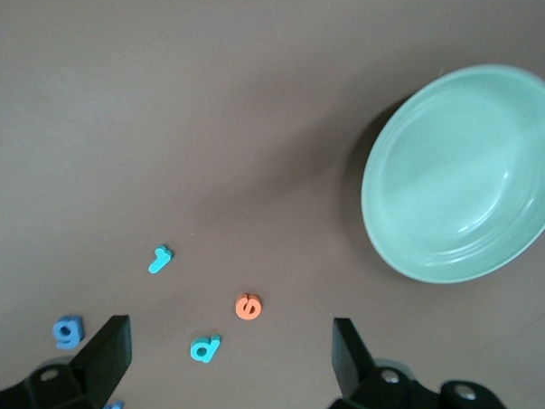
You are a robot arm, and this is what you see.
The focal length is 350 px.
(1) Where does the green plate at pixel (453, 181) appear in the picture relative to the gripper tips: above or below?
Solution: Above.
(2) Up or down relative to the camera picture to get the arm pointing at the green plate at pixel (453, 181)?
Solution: Up.
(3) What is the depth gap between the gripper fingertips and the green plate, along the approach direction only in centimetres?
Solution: 16.5 centimeters.
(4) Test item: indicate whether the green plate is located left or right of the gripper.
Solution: Right.
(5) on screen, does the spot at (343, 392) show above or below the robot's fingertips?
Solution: Below.
